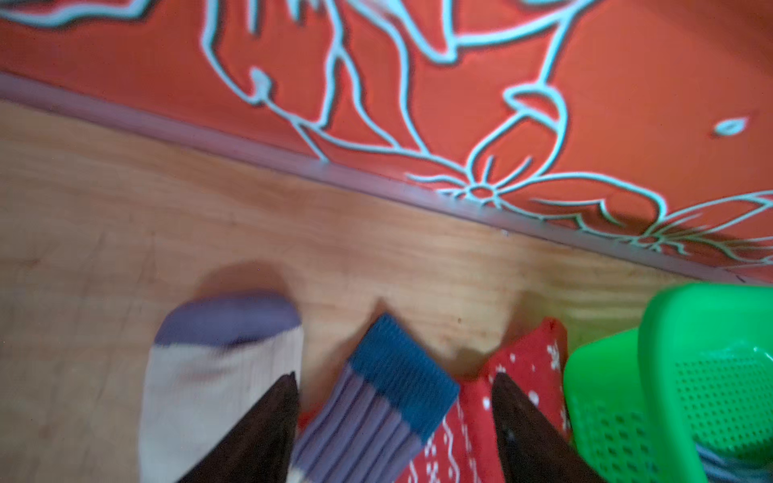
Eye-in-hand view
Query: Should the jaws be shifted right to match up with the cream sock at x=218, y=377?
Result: No
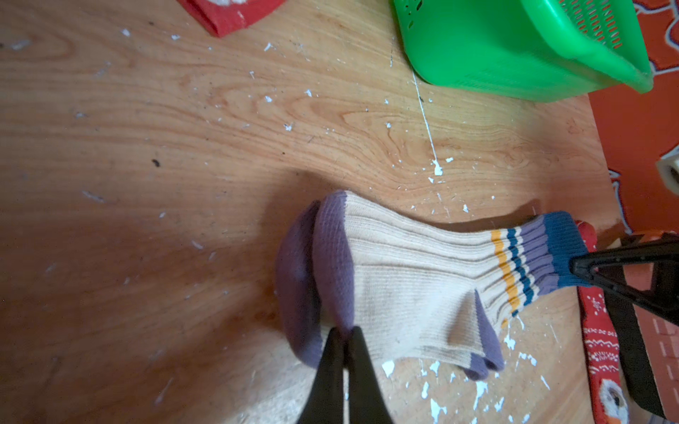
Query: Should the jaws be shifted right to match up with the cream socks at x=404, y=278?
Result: Yes
